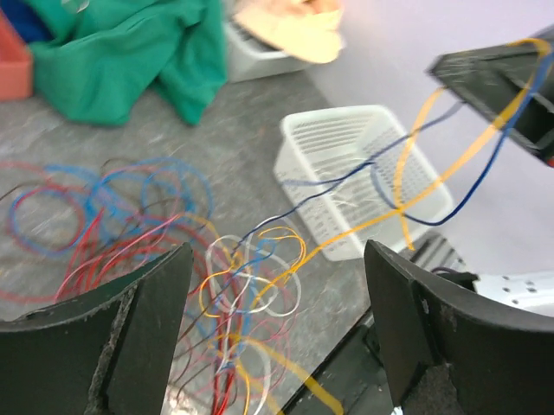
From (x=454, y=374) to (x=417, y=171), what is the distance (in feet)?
2.297

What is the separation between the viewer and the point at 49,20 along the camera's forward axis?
1.326 ft

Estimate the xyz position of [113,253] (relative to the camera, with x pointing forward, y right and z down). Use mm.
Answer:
(389, -194, 52)

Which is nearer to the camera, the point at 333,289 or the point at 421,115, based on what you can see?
the point at 333,289

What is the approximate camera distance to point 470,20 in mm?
631

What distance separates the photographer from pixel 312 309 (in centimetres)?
50.3

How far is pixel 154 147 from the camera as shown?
1.617 ft

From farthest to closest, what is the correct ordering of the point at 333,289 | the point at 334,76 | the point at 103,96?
1. the point at 334,76
2. the point at 333,289
3. the point at 103,96

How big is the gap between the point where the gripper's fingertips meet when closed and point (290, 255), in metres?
0.385

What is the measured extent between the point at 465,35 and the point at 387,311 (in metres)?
0.717

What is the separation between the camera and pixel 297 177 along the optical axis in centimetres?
53.5

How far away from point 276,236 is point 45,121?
13.63 inches

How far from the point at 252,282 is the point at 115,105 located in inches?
11.88

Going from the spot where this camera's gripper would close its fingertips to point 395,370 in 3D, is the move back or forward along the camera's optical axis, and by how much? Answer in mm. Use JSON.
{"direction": "back", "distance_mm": 40}

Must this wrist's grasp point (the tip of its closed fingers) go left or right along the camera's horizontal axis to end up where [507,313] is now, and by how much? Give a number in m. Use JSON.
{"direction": "right", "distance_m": 0.049}

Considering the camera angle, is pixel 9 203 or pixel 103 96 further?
pixel 103 96

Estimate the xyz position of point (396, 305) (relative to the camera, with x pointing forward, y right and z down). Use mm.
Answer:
(107, 36, 31)

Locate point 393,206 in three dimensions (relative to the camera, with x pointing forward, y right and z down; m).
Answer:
(0.734, 0.241, -0.006)

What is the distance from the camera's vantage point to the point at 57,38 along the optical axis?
41.7 cm

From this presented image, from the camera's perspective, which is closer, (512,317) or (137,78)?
(512,317)

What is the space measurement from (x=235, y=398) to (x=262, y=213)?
0.261m

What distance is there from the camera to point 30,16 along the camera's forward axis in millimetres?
428

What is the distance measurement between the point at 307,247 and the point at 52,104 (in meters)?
0.407

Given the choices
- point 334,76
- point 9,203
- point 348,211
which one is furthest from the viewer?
point 334,76

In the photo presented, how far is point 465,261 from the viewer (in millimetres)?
791

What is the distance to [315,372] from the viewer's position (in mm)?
459

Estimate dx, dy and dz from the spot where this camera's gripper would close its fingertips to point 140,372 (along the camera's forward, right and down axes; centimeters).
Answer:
(-5.6, -3.8, 2.7)
